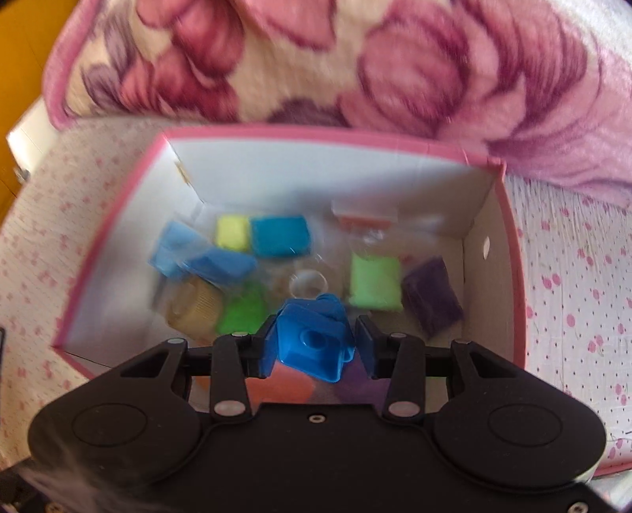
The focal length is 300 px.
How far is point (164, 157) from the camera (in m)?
0.222
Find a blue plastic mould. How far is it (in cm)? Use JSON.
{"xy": [312, 345], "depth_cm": 12.4}
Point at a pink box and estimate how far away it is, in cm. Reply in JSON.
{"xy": [514, 253], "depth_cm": 14.1}
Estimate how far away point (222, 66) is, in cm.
28.8
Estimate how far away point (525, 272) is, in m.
0.233
